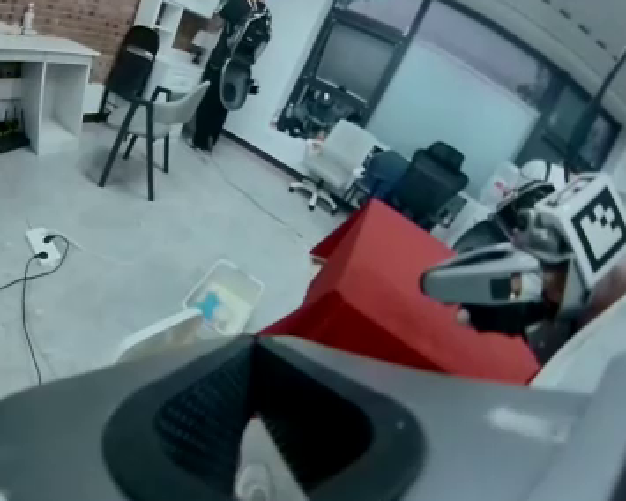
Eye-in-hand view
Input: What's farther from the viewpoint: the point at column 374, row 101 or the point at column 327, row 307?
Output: The point at column 374, row 101, I'd say.
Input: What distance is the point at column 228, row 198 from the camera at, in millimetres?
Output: Close to 1960 mm.
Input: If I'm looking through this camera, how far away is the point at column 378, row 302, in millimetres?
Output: 437 mm.
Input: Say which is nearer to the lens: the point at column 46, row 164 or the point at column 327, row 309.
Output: That's the point at column 327, row 309.
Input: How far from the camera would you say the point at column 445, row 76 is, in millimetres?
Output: Roughly 2505 mm.
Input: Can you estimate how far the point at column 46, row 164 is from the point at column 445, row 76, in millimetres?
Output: I'd say 3728 mm.
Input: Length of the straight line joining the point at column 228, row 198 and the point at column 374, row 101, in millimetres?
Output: Close to 2046 mm.
